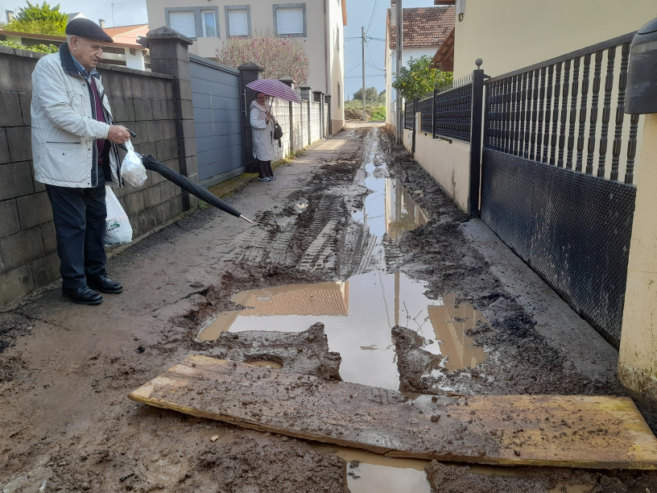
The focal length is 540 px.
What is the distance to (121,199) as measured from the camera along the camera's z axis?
5453 mm

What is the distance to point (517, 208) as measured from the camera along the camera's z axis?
16.6 ft

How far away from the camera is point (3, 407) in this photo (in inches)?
105

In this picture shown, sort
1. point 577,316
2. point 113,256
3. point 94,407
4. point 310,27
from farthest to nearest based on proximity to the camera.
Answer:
point 310,27 → point 113,256 → point 577,316 → point 94,407

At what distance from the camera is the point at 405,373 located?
315cm

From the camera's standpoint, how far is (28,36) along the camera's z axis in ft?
54.5

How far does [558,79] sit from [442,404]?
2.82m

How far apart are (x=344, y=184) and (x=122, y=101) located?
215 inches

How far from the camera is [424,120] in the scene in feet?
41.6

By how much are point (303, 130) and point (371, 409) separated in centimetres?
1586

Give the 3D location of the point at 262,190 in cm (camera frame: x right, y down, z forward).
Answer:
(-115, -97, 934)

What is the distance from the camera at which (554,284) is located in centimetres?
408

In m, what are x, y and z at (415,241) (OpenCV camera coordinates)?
(0.99, -0.06, 6.12)

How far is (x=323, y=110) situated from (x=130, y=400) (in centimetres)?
2195

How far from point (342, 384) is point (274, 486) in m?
0.82

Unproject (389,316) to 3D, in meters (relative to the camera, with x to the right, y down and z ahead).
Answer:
(0.46, 0.53, 4.07)

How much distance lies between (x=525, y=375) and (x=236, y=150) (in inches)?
333

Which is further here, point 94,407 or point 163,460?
point 94,407

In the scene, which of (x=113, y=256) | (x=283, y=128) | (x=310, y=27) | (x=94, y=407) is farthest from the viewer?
(x=310, y=27)

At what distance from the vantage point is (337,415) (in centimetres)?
252

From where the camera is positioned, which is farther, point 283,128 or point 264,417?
point 283,128

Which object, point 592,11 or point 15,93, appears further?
point 592,11

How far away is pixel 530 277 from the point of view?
440cm
